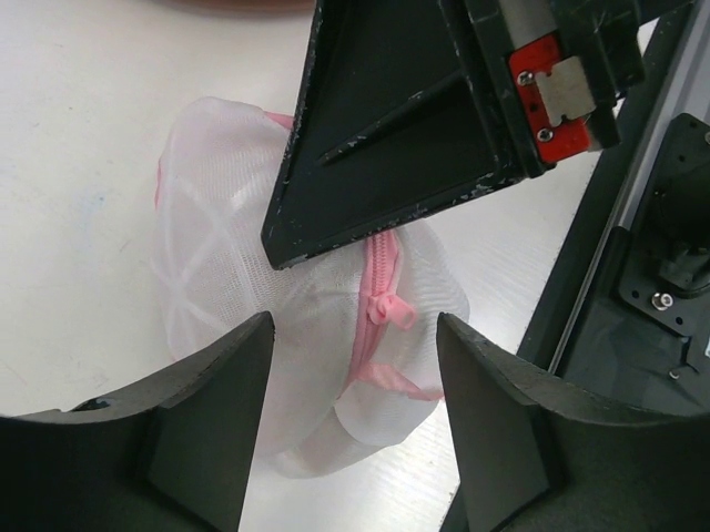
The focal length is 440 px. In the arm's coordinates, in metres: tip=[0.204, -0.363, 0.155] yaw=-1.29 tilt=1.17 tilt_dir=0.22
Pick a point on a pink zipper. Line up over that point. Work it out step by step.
Pink zipper: at (383, 307)
Going straight down, the gripper lands at: (352, 323)
Error right in the picture ≈ 0.007 m
Error up in the picture ≈ 0.002 m
Picture right, in the arm's axes = (cos(yaw), sin(yaw)) = (cos(-1.29), sin(-1.29)) = (0.277, -0.961)
Picture up, in the arm's axes = (-sin(yaw), cos(yaw)) = (0.961, 0.277)
Move = error right * picture right + error up * picture up = 0.007 * (0.277, -0.961) + 0.002 * (0.961, 0.277) = (0.004, -0.006) m
New position = tip + move = (0.204, -0.363) + (0.004, -0.006) = (0.208, -0.369) m
Length of the move = sqrt(0.004^2 + (-0.006)^2) = 0.007 m
Lined up before the move (within 0.02 m)? 0.007 < 0.02, so yes
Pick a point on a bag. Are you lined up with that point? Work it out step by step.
Bag: at (223, 163)
Going straight down, the gripper lands at: (352, 323)
Error right in the picture ≈ -0.048 m
Error up in the picture ≈ 0.055 m
Picture right, in the arm's axes = (cos(yaw), sin(yaw)) = (cos(-1.29), sin(-1.29)) = (0.277, -0.961)
Picture up, in the arm's axes = (-sin(yaw), cos(yaw)) = (0.961, 0.277)
Move = error right * picture right + error up * picture up = -0.048 * (0.277, -0.961) + 0.055 * (0.961, 0.277) = (0.040, 0.061) m
New position = tip + move = (0.204, -0.363) + (0.040, 0.061) = (0.244, -0.302) m
Length of the move = sqrt(0.040^2 + 0.061^2) = 0.073 m
Lined up (within 0.02 m)? 0.073 >= 0.02, so no
